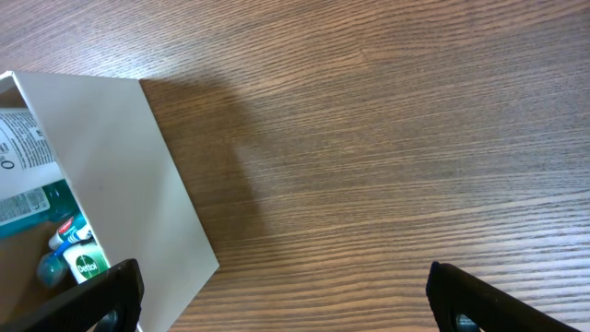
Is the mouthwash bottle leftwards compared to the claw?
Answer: Yep
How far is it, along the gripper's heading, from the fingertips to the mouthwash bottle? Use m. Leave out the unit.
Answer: 0.142
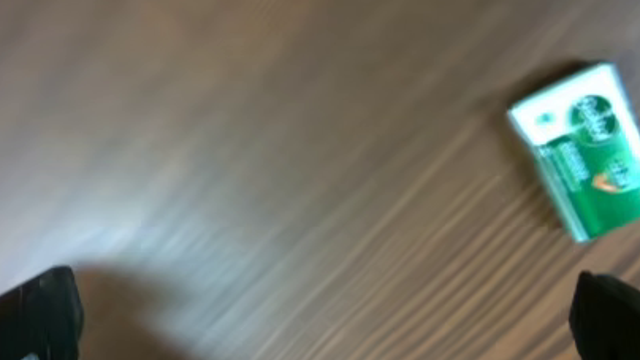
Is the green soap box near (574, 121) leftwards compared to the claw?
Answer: Nope
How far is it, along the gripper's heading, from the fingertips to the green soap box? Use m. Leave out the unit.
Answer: 0.179
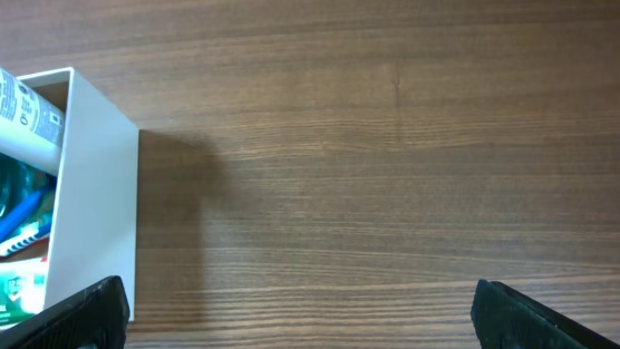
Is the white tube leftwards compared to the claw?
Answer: Yep
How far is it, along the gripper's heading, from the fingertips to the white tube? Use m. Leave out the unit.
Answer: 0.160
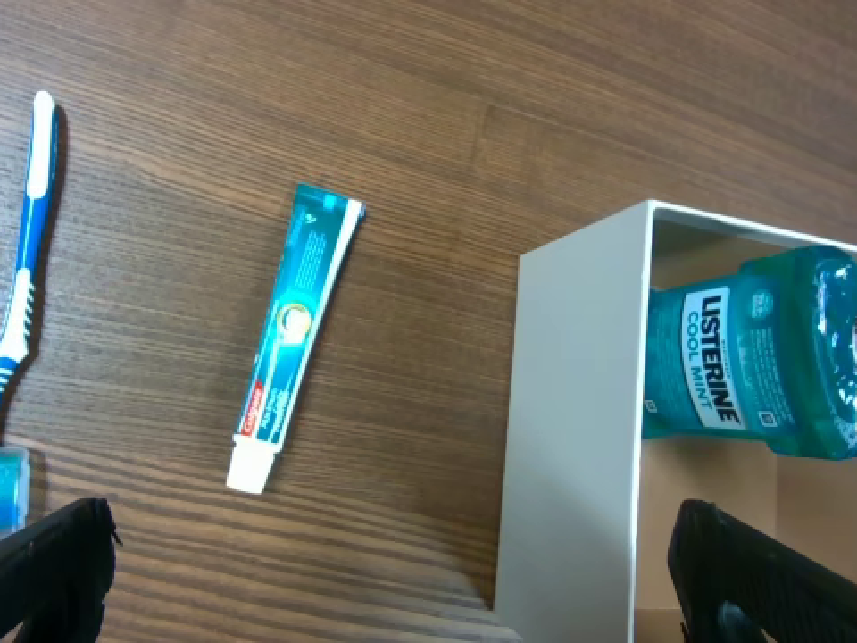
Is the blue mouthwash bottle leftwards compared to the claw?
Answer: Nope
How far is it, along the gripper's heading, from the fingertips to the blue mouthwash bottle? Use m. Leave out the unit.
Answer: 0.112
